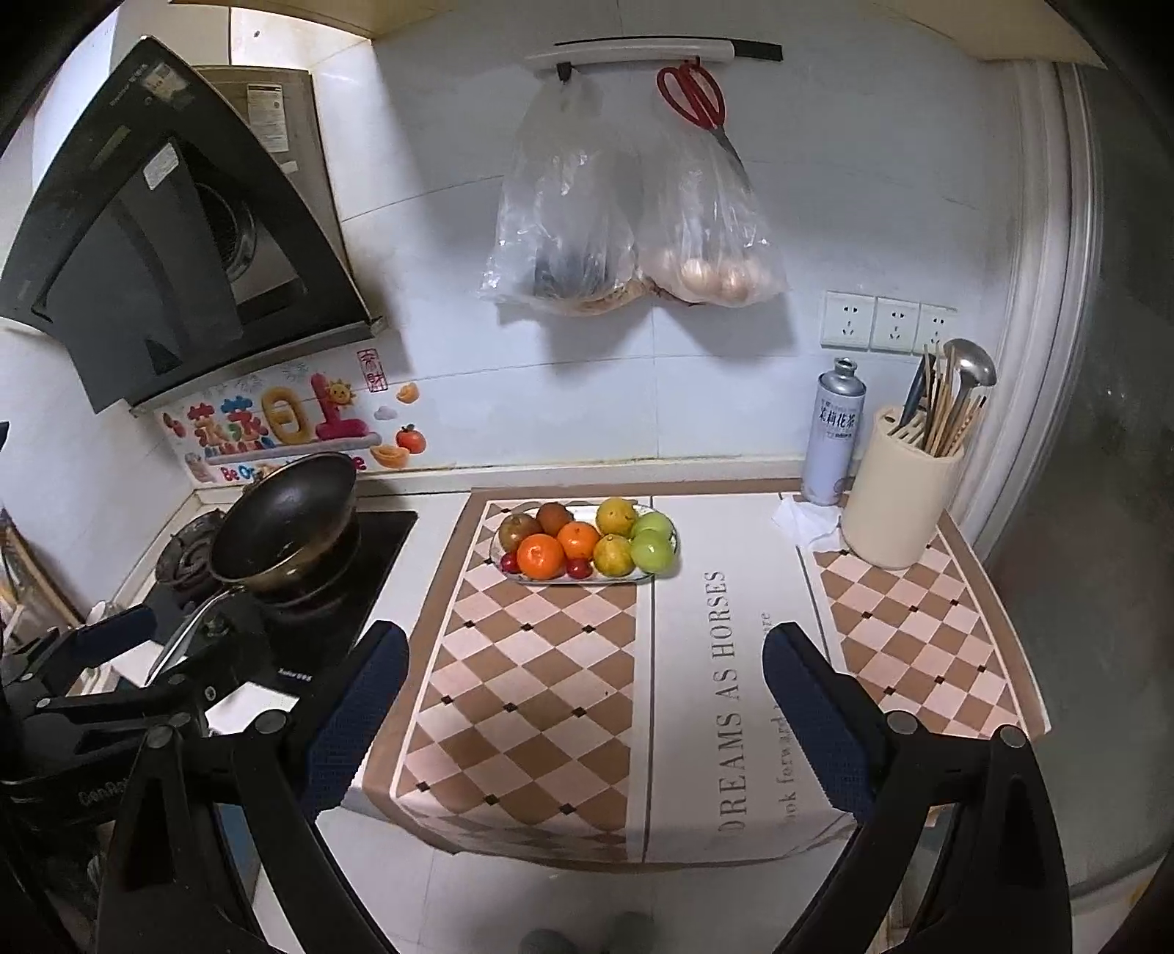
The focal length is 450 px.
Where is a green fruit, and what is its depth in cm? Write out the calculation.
Position in the image: (650, 548)
Opposite edges: (641, 532), (661, 572)
Apparent size = sqrt((661 - 641)**2 + (572 - 532)**2) = 45 px
Actual size ~ 5.8 cm
Depth = focal length * actual size / apparent size = 450 * 5.8 / 45 = 58.0 cm
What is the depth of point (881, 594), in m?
0.536
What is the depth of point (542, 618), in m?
0.592
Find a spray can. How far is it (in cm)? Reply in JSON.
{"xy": [841, 392], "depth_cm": 57.0}
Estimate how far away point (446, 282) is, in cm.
59.2
